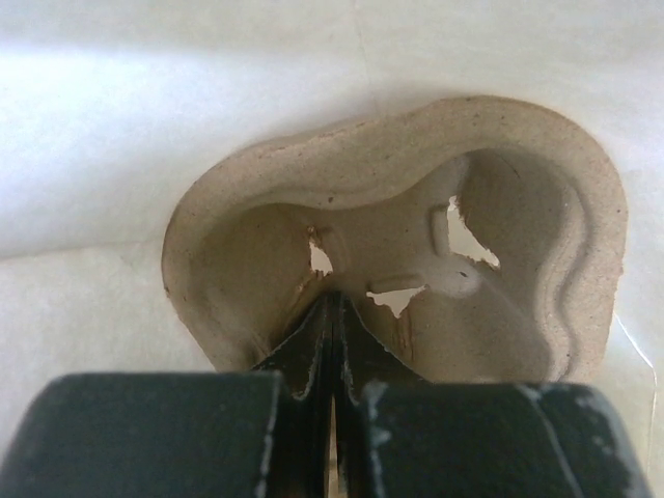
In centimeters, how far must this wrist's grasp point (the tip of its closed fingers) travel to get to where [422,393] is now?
11.7

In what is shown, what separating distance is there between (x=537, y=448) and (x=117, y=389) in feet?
0.11

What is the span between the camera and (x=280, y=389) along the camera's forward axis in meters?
0.04

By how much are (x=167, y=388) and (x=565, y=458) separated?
0.104ft

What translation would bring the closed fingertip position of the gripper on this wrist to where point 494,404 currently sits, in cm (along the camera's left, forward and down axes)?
(-1.4, -11.7, -0.6)

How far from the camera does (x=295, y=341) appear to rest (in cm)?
9.8

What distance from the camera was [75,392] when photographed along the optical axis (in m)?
0.03

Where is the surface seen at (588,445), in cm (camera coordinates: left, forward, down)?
(-1.9, 3.0, 1.5)

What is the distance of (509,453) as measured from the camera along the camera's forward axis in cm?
3.0

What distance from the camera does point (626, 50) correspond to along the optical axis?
150mm

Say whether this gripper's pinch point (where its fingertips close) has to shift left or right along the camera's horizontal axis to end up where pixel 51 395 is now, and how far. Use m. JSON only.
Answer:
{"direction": "left", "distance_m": 0.022}

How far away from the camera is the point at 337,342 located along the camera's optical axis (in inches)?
3.93

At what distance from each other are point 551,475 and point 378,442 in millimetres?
13

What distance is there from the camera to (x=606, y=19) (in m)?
0.15

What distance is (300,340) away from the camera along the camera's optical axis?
9.8cm

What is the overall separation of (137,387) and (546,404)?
34 mm

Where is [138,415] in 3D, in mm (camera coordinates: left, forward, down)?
(16, 32, 13)

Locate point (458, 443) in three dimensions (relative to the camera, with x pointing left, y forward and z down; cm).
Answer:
(-0.9, 3.1, 1.5)

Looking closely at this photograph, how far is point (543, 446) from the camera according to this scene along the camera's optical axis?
0.03 metres

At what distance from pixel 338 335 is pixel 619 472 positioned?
0.08m
